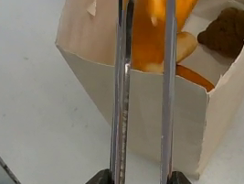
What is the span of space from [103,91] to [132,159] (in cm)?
23.5

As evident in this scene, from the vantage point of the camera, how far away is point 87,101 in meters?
0.591

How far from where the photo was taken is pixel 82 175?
0.541 meters

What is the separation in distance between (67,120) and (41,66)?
0.369 feet

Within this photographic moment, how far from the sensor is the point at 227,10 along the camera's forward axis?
21.23 inches

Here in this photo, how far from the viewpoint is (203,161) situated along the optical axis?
428 millimetres

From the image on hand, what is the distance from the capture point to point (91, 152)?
0.554 m

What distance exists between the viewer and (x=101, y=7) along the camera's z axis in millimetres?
336

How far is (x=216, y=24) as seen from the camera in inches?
21.49

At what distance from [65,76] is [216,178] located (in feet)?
0.983

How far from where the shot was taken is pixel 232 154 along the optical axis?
51.2 centimetres

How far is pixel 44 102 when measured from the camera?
23.79 inches

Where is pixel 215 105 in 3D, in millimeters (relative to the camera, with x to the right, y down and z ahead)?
(71, 10, 271)

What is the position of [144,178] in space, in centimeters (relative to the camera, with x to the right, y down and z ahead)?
(3.4, 12.9, 52.2)

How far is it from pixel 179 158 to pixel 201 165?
38 millimetres

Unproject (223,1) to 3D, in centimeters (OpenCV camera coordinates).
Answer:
(15.6, -13.7, 55.7)
